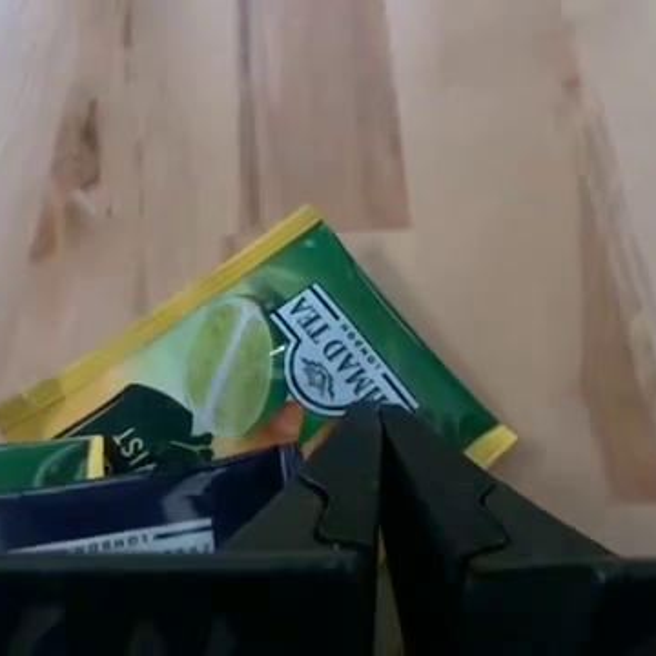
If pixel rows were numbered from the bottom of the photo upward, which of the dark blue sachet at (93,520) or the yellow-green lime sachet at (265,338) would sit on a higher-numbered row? The yellow-green lime sachet
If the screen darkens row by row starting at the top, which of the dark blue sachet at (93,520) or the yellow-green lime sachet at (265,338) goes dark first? The yellow-green lime sachet
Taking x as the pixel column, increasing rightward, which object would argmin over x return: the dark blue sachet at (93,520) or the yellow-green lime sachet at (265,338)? The dark blue sachet
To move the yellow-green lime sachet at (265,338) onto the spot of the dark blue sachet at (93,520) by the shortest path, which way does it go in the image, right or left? Left
